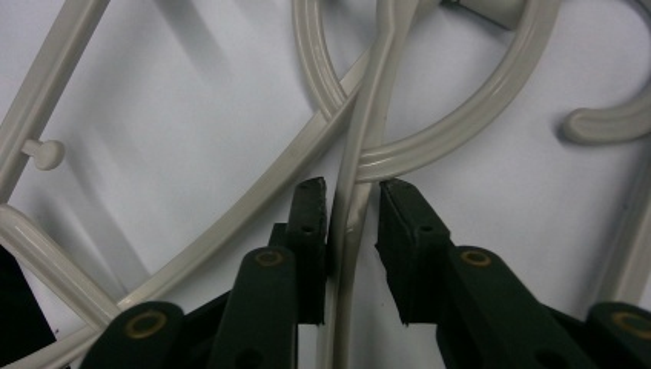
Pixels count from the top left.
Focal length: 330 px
Less than 20 centimetres between the lens and point x=151, y=156? Reply YES or NO.

YES

Less than 20 centimetres between the lens and point x=249, y=165? Reply YES or NO.

YES

Less than 20 centimetres between the lens and point x=366, y=294? Reply YES or NO.

YES

Less than 10 centimetres between the lens and point x=278, y=285? Reply YES or NO.

YES

